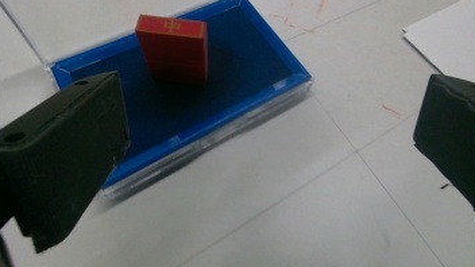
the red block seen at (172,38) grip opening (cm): 3.4
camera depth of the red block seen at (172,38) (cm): 14.2
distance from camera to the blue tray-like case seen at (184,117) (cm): 16.4
